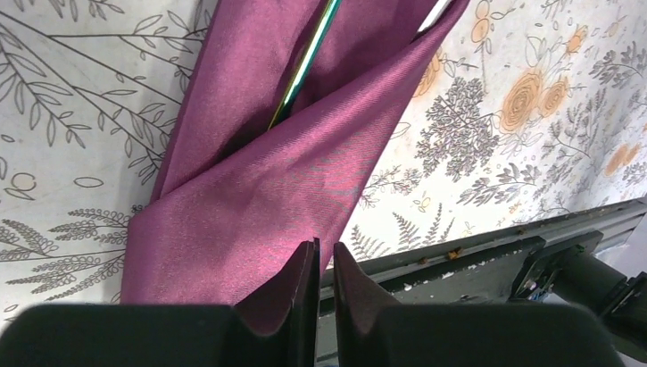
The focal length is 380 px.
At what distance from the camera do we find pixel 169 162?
126 mm

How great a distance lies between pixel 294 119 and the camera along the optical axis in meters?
0.136

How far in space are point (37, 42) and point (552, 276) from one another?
19.65 inches

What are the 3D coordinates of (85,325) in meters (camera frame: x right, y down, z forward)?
(-0.021, 0.012, 0.033)

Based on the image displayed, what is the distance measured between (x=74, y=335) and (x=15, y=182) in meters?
0.107

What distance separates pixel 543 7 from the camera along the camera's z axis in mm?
213

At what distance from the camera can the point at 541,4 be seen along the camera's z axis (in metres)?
0.211

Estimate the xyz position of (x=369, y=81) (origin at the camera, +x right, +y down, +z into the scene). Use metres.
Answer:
(0.017, -0.037, 0.141)

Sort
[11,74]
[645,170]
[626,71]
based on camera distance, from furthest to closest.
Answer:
[645,170] → [626,71] → [11,74]

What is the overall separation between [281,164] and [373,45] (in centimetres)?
5.7

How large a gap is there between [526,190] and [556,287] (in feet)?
0.663

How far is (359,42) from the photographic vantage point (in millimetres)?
145

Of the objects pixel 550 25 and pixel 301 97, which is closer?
pixel 301 97

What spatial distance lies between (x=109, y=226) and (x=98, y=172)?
0.021 meters

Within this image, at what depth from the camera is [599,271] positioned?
0.422 m

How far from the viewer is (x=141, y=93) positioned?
12.1 cm

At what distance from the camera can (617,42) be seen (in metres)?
0.282

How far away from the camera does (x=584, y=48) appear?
0.854 ft

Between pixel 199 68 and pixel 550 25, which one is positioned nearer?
pixel 199 68

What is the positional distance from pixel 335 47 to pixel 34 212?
0.114m

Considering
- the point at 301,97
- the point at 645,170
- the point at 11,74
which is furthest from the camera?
the point at 645,170

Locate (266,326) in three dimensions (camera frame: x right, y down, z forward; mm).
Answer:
(-10, 25, 66)

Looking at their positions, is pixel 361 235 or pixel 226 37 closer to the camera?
pixel 226 37
